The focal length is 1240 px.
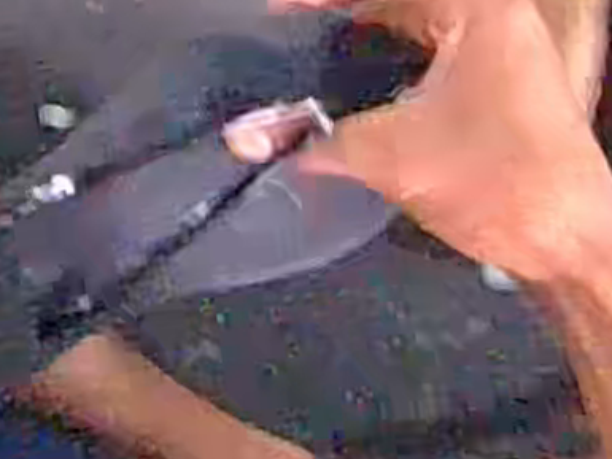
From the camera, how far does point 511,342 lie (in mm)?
451

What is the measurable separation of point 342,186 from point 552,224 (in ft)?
0.237

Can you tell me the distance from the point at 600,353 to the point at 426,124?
97 mm

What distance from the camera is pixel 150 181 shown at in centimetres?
45.0

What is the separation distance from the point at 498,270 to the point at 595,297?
3.2cm

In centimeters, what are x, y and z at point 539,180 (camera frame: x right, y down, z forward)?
(7.8, -1.7, 43.5)

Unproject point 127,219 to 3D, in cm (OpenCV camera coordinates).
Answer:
(-6.5, -0.3, 45.0)

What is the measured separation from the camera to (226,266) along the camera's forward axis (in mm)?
459

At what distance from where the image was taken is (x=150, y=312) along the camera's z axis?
0.457 m

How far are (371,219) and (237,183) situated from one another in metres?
0.049

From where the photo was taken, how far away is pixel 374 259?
1.492ft

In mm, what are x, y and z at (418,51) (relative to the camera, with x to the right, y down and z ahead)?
(39, -63, 446)

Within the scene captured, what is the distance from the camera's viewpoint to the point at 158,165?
0.451 metres

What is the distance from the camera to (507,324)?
0.449 m

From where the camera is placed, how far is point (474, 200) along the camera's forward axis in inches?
17.35

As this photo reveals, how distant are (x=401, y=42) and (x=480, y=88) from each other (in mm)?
33

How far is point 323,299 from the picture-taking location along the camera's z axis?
18.19 inches

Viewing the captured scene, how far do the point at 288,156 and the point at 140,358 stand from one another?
0.094 m
